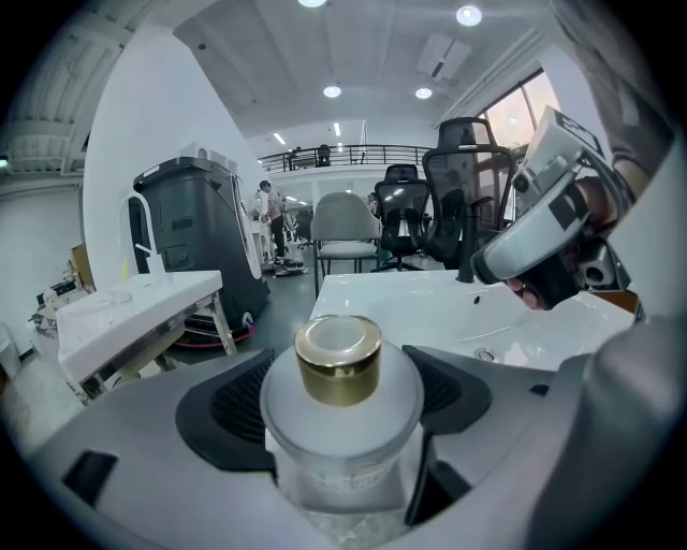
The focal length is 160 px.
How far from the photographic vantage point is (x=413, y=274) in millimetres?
399

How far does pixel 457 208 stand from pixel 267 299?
1.603 m

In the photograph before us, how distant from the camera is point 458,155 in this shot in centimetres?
63.4

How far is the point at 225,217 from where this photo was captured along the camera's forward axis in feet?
2.557

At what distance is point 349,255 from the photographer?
3.617 feet

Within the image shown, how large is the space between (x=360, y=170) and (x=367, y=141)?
123.5 centimetres

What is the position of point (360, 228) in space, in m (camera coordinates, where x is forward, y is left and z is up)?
(0.932, -0.102, 0.254)

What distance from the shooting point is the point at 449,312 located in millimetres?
305

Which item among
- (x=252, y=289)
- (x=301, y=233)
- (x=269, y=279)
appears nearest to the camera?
(x=252, y=289)

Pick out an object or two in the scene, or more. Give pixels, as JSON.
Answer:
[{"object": "gold-capped frosted bottle", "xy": [340, 399]}]

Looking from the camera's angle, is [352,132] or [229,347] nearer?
[229,347]

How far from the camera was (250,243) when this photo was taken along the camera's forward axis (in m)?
1.068

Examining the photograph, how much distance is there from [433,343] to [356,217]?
2.521 feet

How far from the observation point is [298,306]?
49.23 inches

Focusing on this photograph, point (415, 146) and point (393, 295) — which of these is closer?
point (393, 295)

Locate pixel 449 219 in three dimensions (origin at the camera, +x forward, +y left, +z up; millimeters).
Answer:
(844, -636, 310)

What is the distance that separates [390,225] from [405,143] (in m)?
5.752

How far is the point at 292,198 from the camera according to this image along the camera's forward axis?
5.595m
